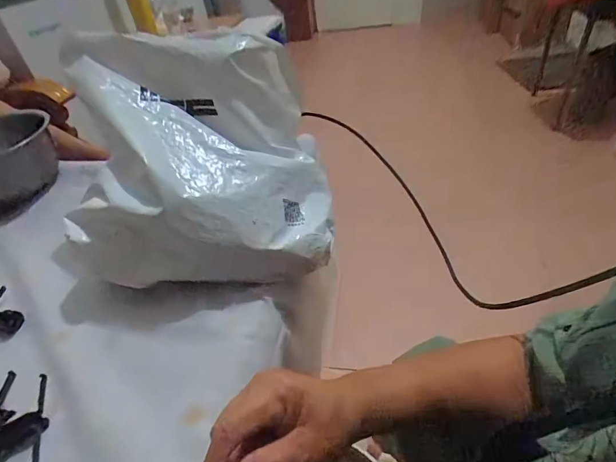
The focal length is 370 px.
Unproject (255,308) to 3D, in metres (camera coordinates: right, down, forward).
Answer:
(-0.054, 0.079, 0.376)

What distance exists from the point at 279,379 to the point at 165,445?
13.0 centimetres

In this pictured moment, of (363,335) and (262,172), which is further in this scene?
(363,335)

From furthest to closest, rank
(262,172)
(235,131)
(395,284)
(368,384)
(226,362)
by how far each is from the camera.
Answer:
(395,284), (235,131), (262,172), (226,362), (368,384)

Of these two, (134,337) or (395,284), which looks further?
(395,284)

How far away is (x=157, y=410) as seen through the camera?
1.022ft

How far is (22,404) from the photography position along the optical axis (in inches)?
12.53

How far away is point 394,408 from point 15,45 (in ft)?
5.474

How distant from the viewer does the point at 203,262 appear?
380 millimetres

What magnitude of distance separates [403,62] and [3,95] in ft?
4.634

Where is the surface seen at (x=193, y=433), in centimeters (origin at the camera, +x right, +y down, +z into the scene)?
(-9.4, 16.6, 30.1)

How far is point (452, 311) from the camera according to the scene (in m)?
1.083

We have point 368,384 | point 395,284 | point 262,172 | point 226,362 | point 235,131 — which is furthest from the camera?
point 395,284

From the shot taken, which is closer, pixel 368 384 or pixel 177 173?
pixel 368 384

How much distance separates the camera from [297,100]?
512 millimetres

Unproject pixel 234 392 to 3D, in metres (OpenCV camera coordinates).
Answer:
(-0.066, 0.144, 0.327)

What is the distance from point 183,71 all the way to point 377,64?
0.246 m

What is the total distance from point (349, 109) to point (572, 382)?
15.51 inches

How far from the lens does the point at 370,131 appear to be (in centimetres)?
58.1

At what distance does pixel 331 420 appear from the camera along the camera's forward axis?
0.240 m

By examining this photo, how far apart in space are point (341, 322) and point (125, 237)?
775 millimetres

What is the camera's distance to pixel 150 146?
369 mm

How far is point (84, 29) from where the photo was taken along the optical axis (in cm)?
126.2
